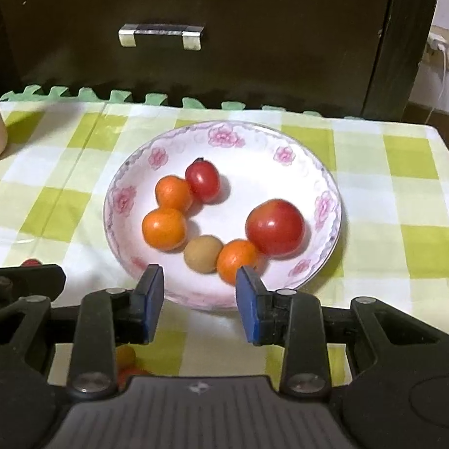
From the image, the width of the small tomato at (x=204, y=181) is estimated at 2.6 cm.
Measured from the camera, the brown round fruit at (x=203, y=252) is 25.4 cm away.
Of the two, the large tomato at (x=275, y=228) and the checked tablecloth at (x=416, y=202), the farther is the checked tablecloth.
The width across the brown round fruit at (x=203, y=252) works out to 2.4 cm.
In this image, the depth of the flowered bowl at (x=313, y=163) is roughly 30.1 cm.
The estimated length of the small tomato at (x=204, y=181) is 3.7 cm.
